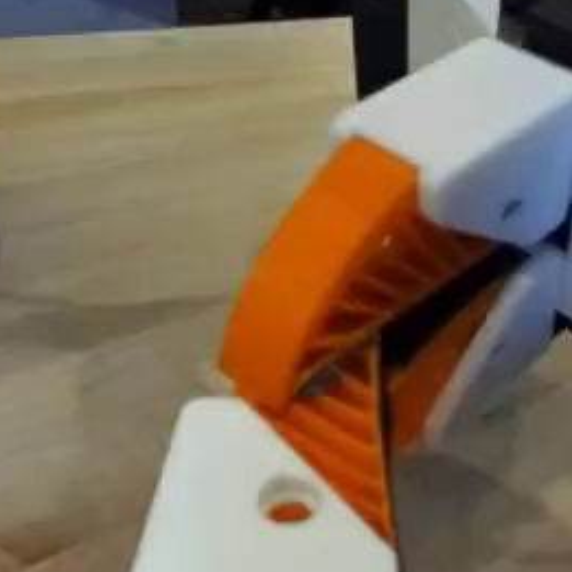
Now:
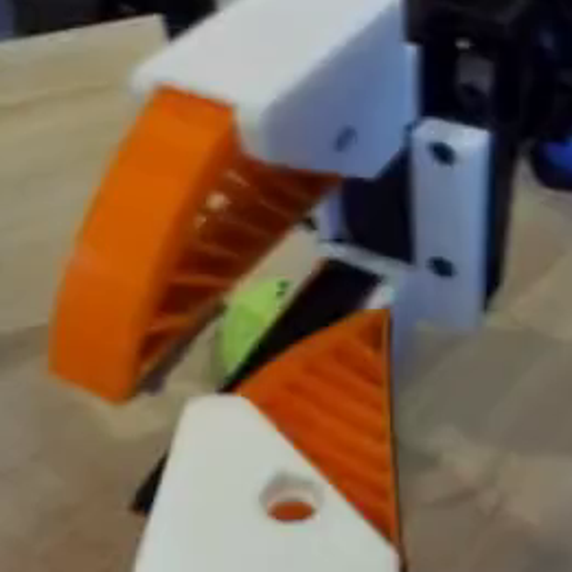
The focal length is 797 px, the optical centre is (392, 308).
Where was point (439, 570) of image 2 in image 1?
out of view
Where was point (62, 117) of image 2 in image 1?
[232, 102]
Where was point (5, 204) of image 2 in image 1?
[175, 174]
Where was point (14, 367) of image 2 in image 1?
[170, 321]
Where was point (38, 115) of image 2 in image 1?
[211, 97]
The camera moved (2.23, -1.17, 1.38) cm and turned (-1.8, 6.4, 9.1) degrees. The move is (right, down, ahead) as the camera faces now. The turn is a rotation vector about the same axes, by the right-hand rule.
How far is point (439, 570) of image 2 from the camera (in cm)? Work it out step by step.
Match in image 1: out of view, so can't triangulate
Depth ≈ 33.3 cm
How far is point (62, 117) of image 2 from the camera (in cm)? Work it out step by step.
Match in image 1: (232, 102)
Lens distortion: small
Without the rotation = (232, 102) rotated by (1.8, -6.4, -9.1) degrees = (101, 104)
Shift in x = 101 − 62 = 39 px
Pixels from centre = 101 − 392 = -291 px
Depth = (focal length × move right − pixels from centre × move ahead) ÷ shift = (797 × 2.23 − (-291) × 1.38) ÷ 39 = (1777.31 − (-401.58)) ÷ 39 = 2178.89 ÷ 39 = 55.9 cm
